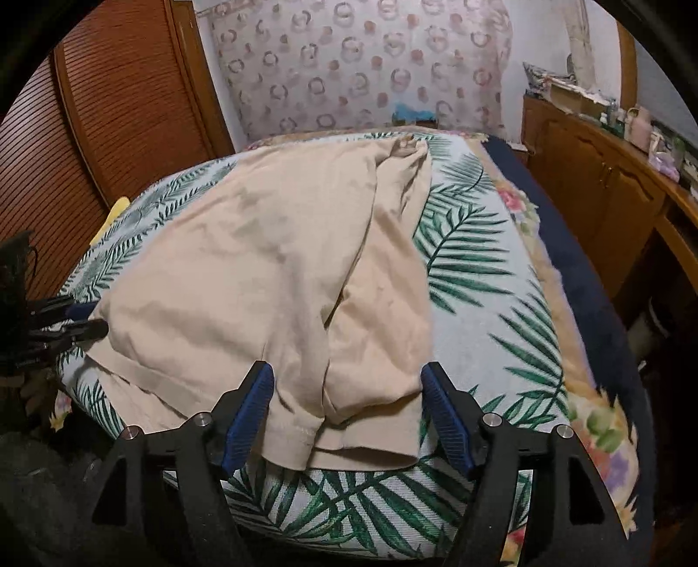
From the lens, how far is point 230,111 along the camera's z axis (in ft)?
5.769

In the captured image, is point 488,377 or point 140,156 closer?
point 488,377

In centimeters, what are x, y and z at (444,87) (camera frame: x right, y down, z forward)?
(71.2, -151.6, 144.3)

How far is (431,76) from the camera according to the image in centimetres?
139.8

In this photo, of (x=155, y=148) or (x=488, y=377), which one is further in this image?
(x=155, y=148)

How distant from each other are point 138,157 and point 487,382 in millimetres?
1263

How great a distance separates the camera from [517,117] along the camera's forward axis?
4.823ft

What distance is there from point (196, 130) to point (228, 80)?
110.4 centimetres

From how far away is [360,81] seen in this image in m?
1.529

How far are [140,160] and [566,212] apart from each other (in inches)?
82.44

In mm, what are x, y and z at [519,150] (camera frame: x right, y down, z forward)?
(1280, -1076, 1488)

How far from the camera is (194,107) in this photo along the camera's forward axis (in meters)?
0.959

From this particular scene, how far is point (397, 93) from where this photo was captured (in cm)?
155.4

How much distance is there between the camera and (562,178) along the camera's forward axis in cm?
107.3

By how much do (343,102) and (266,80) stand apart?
0.664m

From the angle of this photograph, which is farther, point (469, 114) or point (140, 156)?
point (469, 114)

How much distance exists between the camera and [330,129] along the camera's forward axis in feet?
6.110
